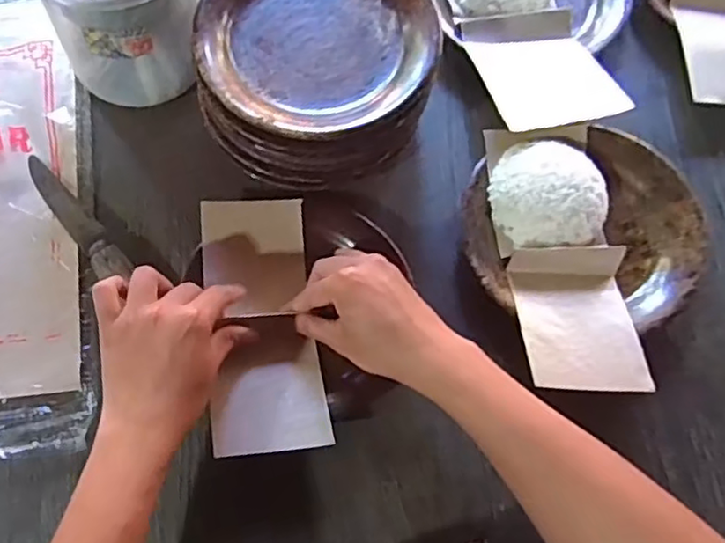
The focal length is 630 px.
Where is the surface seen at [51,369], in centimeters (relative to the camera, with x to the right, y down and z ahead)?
(-25.2, 7.9, 47.4)

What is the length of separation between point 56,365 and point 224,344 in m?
0.147

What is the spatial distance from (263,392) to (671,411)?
1.055 ft

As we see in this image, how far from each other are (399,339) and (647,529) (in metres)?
0.182

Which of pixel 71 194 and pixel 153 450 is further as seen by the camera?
pixel 71 194

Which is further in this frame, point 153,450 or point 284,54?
point 284,54

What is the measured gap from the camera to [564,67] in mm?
604

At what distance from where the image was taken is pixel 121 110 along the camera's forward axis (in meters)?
0.569

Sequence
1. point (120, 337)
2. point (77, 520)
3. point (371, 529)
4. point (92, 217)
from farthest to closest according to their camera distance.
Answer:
point (92, 217) → point (371, 529) → point (120, 337) → point (77, 520)

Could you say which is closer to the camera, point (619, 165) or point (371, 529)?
point (371, 529)

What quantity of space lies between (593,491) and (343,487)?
174mm

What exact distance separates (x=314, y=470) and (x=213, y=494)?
0.266 feet

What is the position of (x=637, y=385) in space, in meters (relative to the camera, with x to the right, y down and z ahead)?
(0.196, 0.086, 0.496)

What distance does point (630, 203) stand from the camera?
1.926 ft

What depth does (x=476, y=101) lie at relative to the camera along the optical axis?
23.85 inches

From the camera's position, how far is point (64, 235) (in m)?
0.517

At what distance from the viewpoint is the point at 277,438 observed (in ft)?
1.500

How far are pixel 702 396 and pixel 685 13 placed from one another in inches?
13.68

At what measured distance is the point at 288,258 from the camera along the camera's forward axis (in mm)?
529

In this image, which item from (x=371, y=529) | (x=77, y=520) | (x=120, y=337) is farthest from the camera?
(x=371, y=529)

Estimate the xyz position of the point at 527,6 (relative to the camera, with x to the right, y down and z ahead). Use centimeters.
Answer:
(14.4, -24.0, 63.7)

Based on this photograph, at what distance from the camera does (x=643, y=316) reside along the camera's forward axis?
0.531 meters

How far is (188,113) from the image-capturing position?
58.0cm
